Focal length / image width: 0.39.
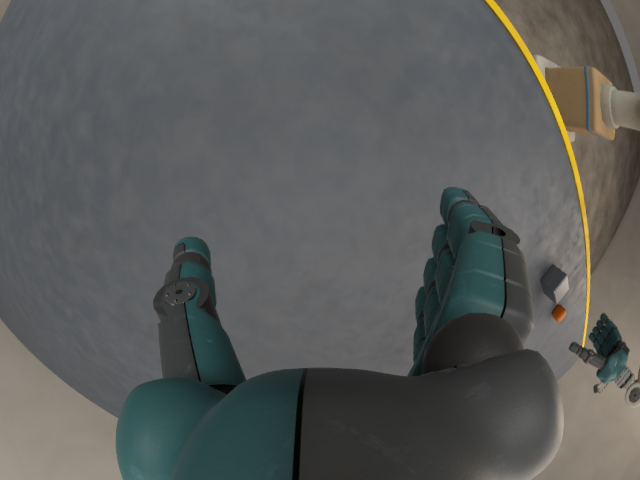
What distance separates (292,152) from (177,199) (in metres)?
0.171

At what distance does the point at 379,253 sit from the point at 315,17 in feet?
1.125

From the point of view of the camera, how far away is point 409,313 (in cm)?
42.6

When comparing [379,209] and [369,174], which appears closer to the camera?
[369,174]

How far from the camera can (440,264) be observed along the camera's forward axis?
0.133 meters

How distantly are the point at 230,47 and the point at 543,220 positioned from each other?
63.6cm

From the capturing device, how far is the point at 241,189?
306 mm

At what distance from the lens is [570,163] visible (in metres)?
0.324

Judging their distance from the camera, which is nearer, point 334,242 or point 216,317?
point 216,317

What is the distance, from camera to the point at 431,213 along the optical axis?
13.58 inches

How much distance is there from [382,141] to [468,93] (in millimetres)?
162

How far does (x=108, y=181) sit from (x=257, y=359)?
1.372ft

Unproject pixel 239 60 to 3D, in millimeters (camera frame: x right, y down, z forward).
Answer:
(-98, -219, 236)

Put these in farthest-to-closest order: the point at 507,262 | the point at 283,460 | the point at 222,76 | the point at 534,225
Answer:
1. the point at 534,225
2. the point at 222,76
3. the point at 507,262
4. the point at 283,460

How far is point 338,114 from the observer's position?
27.8 centimetres

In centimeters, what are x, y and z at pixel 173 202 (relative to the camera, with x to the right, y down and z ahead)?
(-20.4, -5.2, 30.2)

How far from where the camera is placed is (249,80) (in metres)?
0.249

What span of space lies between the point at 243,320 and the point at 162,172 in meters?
0.270

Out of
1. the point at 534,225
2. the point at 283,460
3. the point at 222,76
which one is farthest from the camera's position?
the point at 534,225

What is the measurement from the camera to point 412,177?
0.319 metres

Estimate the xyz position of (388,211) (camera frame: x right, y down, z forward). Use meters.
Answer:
(0.096, -0.040, 0.338)

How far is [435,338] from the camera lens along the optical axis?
0.052 m

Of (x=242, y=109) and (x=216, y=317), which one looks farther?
(x=242, y=109)
